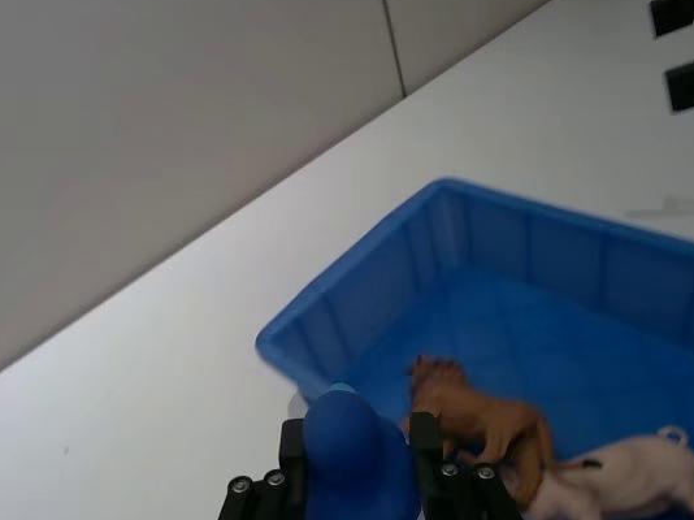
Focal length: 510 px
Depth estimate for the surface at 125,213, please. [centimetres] Around 46.8 centimetres
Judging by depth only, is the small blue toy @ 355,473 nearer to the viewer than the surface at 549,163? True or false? True
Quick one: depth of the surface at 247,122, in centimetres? Around 51.6 centimetres
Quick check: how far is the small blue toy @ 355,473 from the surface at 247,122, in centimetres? Around 42.7 centimetres
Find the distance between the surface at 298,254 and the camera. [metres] Around 0.446 metres
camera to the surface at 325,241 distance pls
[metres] Around 0.451 metres
